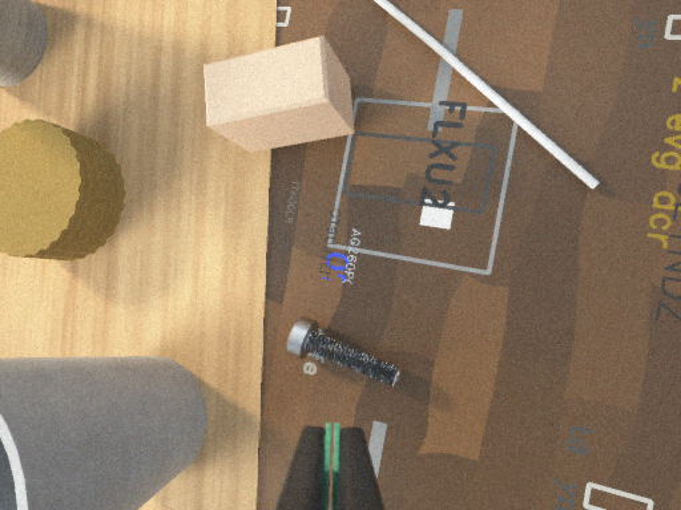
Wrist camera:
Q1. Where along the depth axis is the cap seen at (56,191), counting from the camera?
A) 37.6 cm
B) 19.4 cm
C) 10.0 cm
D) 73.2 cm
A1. B

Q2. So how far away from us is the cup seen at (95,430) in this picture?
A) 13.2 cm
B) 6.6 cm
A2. A

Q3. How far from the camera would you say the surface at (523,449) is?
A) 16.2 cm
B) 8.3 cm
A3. A

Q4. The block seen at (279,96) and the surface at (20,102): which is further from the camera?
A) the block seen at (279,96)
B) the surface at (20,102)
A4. B

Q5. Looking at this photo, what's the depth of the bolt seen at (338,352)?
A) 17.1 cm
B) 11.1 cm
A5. A

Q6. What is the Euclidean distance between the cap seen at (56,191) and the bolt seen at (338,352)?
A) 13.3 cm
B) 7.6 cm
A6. A

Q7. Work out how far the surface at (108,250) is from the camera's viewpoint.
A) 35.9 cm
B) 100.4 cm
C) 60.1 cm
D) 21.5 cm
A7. D

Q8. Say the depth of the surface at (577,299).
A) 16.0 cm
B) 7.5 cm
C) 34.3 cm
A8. A

